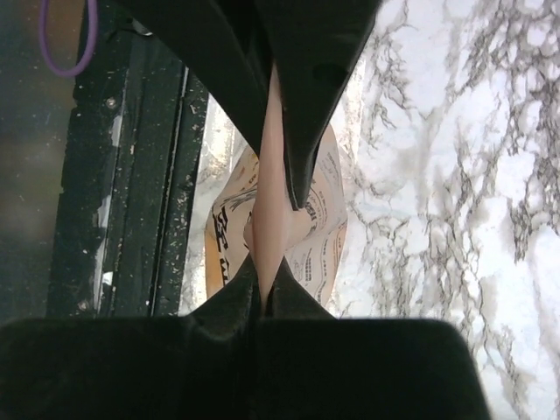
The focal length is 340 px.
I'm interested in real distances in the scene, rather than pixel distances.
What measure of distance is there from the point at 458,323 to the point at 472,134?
217 millimetres

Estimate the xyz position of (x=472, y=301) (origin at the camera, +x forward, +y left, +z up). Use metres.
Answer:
(0.391, -0.218, -0.103)

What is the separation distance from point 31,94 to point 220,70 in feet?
1.45

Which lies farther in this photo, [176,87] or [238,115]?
[176,87]

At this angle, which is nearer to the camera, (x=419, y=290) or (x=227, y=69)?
(x=227, y=69)

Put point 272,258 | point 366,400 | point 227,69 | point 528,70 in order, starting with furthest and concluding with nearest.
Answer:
point 528,70, point 272,258, point 227,69, point 366,400

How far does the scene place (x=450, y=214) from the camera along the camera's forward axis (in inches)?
15.38

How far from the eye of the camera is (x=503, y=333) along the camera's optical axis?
0.39 m

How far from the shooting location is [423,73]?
38.9 centimetres

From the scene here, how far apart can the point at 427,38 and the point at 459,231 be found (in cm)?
22.4

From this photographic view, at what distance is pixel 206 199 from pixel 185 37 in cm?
33.7

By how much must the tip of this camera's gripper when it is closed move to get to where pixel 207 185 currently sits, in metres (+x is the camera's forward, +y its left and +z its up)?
(0.249, 0.080, 0.050)

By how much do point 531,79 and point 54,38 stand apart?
55.4cm

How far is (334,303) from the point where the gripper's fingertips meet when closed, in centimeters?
27.0

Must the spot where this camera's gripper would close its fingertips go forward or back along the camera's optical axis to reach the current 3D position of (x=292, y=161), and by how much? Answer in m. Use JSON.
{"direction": "back", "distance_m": 0.036}

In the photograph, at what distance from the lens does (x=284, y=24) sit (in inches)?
2.43

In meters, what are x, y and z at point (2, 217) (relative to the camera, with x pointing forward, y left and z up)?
(0.405, 0.335, -0.007)

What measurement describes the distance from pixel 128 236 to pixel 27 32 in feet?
0.88

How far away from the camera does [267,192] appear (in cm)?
10.6

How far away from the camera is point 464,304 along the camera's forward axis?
39.2 centimetres

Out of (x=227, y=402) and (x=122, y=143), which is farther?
(x=122, y=143)

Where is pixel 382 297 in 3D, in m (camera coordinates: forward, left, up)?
(0.395, -0.116, -0.098)

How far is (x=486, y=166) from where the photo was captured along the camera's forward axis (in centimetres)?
38.8

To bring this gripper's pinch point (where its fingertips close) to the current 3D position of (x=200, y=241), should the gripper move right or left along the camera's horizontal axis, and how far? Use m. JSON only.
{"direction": "left", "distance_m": 0.088}

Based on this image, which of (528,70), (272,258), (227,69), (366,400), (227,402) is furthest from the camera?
(528,70)

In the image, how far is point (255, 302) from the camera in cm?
9.2

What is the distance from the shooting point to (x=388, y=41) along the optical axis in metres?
0.39
